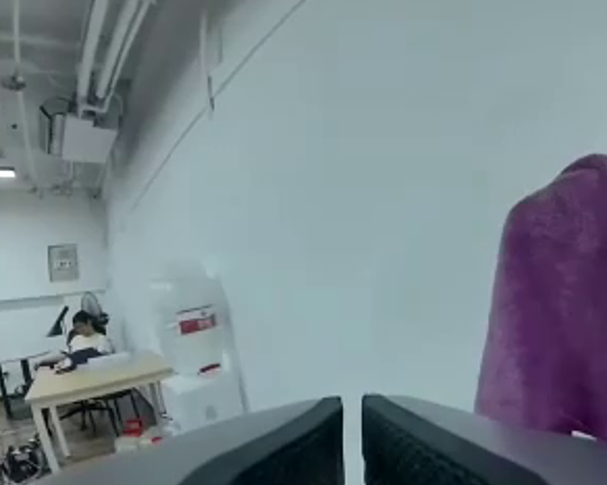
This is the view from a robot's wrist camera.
Input: What's the distance to point (59, 309) from the camera position?
A: 684.0 cm
B: 415.1 cm
Output: B
Input: Depth reading at point (379, 344)?
A: 74.6 cm
B: 34.5 cm
Output: A
Input: Point (458, 152) or point (260, 188), farther from camera?
A: point (260, 188)
B: point (458, 152)
Output: A
Input: How far does the camera sit from point (341, 290)?
A: 84.6 cm
B: 60.2 cm
Output: A
Input: camera to point (344, 40) distance pls
A: 140.2 cm
B: 81.5 cm
Output: B
